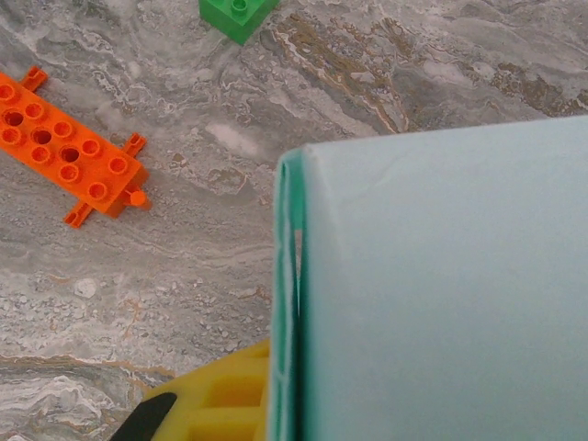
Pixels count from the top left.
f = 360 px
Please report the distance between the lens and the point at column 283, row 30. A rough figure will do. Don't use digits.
Twenty-three centimetres
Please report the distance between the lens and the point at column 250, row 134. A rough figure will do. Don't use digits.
Twenty-two centimetres
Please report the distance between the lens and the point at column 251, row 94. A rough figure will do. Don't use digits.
Twenty-two centimetres
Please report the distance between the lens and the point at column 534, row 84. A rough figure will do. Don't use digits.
Twenty-six centimetres
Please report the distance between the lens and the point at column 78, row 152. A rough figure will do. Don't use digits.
Nineteen centimetres
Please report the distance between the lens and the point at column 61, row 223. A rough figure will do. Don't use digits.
Nineteen centimetres
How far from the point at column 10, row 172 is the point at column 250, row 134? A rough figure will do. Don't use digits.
Thirteen centimetres
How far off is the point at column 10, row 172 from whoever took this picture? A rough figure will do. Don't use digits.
Nineteen centimetres
